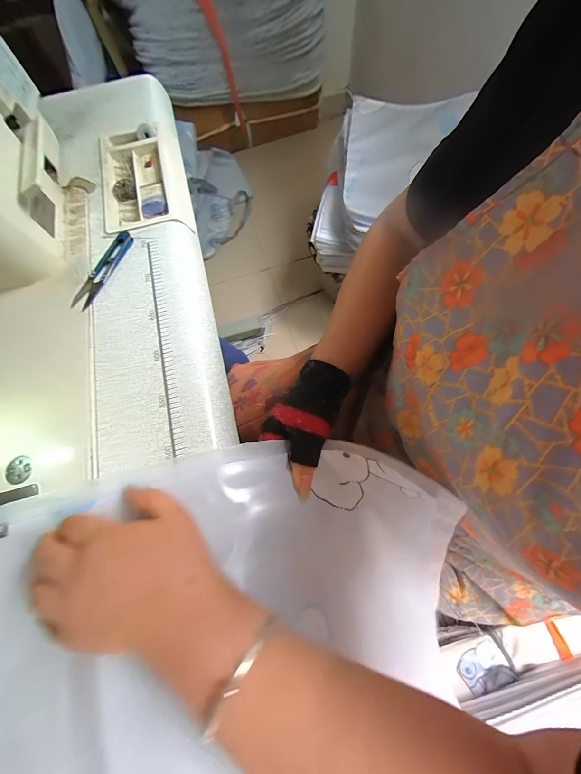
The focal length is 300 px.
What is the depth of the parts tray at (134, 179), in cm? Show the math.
Edges: (123, 134), (138, 227)
Physical span ≈ 12.2 cm
Apparent span = √((138 − 123)² + (227 − 134)²) = 94 px
Depth = focal length × physical span ÷ apparent span = 300 × 12.2 ÷ 94 = 38.9 cm
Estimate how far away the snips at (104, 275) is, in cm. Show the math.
Edges: (125, 231), (73, 307)
Physical span ≈ 10.3 cm
Apparent span = √((125 − 73)² + (307 − 231)²) = 92 px
Depth = focal length × physical span ÷ apparent span = 300 × 10.3 ÷ 92 = 33.6 cm
